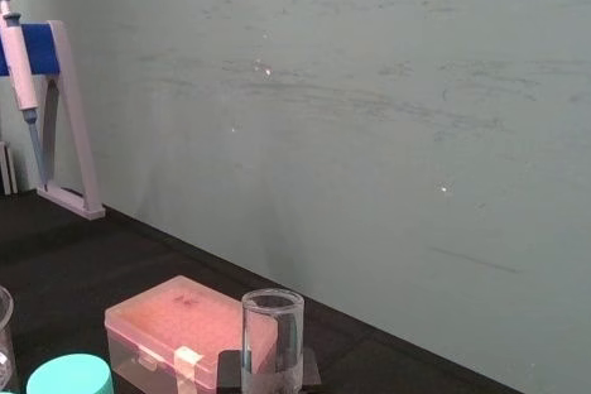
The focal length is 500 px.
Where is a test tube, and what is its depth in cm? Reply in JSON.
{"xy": [273, 349], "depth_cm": 14.5}
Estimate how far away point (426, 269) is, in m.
0.725
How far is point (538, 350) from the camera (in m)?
0.636
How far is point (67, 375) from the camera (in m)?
0.208
